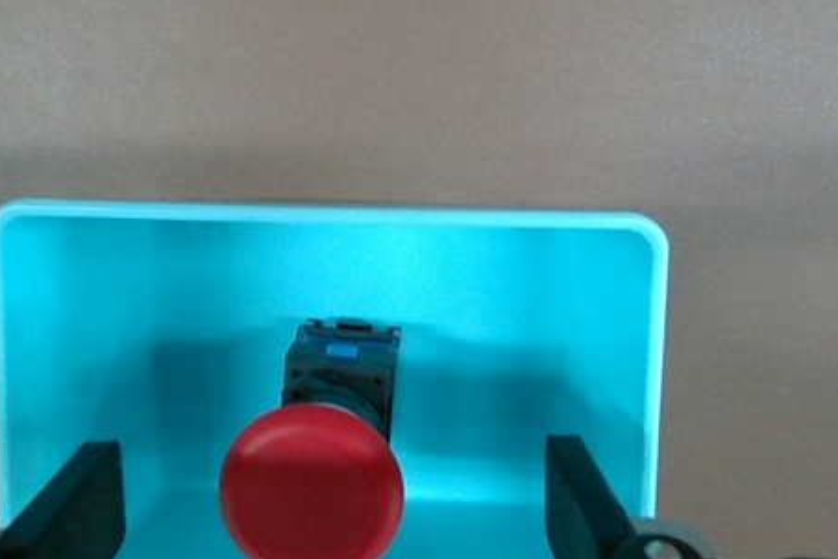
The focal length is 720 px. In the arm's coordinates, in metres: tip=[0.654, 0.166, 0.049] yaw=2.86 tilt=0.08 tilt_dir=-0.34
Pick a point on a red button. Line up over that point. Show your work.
Red button: at (313, 493)
Spot straight below the gripper: (338, 455)
Error right in the picture ≈ -0.003 m
Error up in the picture ≈ 0.000 m
Picture right, in the arm's axes = (cos(yaw), sin(yaw)) = (cos(2.86), sin(2.86)) = (-0.961, 0.278)
Picture up, in the arm's axes = (-sin(yaw), cos(yaw)) = (-0.278, -0.961)
Move = error right * picture right + error up * picture up = -0.003 * (-0.961, 0.278) + 0.000 * (-0.278, -0.961) = (0.003, -0.001) m
Target = tip + move = (0.654, 0.166) + (0.003, -0.001) = (0.657, 0.165) m
Distance to move = sqrt(0.003^2 + (-0.001)^2) = 0.003 m
Lined up before moving (within 0.02 m)? 0.003 < 0.02, so yes
